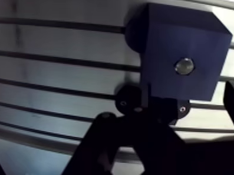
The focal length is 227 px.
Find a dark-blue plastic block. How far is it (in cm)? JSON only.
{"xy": [195, 33], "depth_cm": 18.8}
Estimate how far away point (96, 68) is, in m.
0.29
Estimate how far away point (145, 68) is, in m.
0.21
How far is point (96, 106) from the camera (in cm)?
31.9
